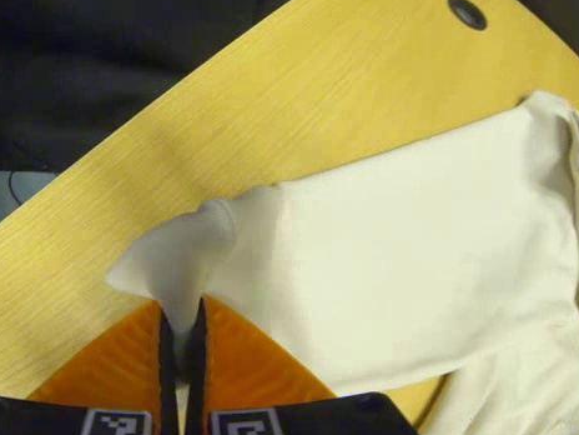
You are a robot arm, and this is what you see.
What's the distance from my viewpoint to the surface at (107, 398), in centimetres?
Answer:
8.6 centimetres, roughly.
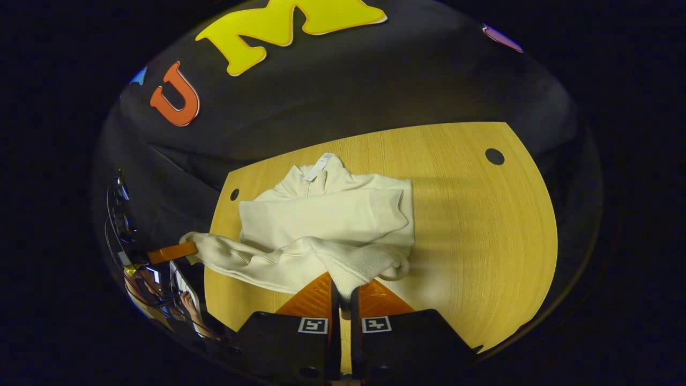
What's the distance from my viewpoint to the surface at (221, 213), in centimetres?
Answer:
55.7 centimetres, roughly.
